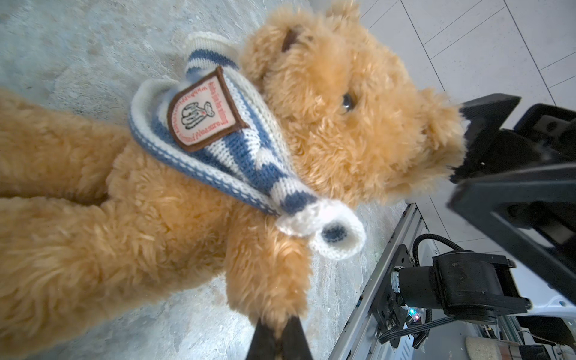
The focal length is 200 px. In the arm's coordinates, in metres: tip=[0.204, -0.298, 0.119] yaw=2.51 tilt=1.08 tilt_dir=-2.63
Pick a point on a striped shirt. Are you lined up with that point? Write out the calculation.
Striped shirt: at (237, 146)
Spot straight below the gripper: (196, 305)
Offset right in the picture ≈ -0.036 m, after correcting for the viewing angle (in raw pixels, the point is right of the landing spot)
Offset up in the picture ≈ 0.059 m
Picture right, in the arm's axes = (cos(yaw), sin(yaw)) = (cos(2.51), sin(2.51)) = (-0.807, 0.590)
Picture up, in the arm's axes = (-sin(yaw), cos(yaw)) = (-0.590, -0.807)
Move = offset right × picture right + offset up × picture up = -0.036 × (-0.807, 0.590) + 0.059 × (-0.590, -0.807) = (-0.006, -0.069) m
Target = tip + move = (0.204, -0.298) + (-0.006, -0.069) = (0.198, -0.367) m
Distance to move = √((-0.006)² + (-0.069)²) = 0.069 m
Lined up (within 0.02 m)? 0.069 ≥ 0.02, so no
